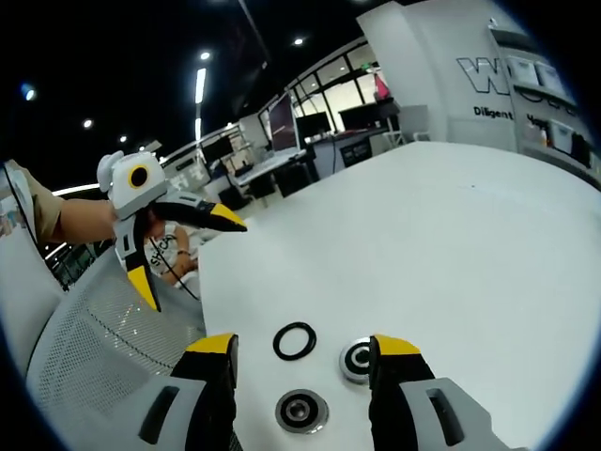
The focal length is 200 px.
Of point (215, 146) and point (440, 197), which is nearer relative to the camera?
point (440, 197)

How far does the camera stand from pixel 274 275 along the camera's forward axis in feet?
1.006

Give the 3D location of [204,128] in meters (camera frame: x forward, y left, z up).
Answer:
(3.863, 2.398, 2.668)

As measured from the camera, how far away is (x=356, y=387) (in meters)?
0.131

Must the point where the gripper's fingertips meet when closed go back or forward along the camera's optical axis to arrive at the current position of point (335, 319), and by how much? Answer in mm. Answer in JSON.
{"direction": "forward", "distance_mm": 78}

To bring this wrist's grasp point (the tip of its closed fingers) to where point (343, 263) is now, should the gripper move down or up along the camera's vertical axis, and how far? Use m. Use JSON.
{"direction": "up", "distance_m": 0.025}

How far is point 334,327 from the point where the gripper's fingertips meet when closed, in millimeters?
83

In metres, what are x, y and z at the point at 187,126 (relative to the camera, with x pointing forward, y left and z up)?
(3.312, 2.535, 2.449)

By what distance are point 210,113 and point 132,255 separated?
4.607 metres

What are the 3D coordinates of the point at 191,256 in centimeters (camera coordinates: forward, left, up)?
(86.1, 54.6, -9.2)

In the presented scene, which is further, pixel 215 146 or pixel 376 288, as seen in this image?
pixel 215 146

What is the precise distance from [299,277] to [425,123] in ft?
7.589

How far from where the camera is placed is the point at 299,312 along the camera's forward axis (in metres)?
0.229

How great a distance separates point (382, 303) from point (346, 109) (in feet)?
11.662

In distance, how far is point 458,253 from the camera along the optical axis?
0.684ft

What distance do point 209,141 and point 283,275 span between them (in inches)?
198.17

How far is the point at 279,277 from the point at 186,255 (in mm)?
767

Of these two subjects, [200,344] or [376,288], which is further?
[376,288]

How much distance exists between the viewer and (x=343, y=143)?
1840 mm

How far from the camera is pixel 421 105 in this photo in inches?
60.43

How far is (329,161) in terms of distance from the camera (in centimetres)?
191.0

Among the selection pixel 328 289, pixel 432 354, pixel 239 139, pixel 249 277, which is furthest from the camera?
pixel 239 139

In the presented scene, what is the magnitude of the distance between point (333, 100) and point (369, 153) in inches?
80.68

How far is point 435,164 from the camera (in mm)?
504

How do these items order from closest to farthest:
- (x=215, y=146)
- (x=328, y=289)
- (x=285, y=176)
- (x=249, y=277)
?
(x=328, y=289) < (x=249, y=277) < (x=285, y=176) < (x=215, y=146)

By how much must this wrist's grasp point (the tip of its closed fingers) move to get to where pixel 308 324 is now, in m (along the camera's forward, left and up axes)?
(0.081, -0.002, -0.034)

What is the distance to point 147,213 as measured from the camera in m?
0.206
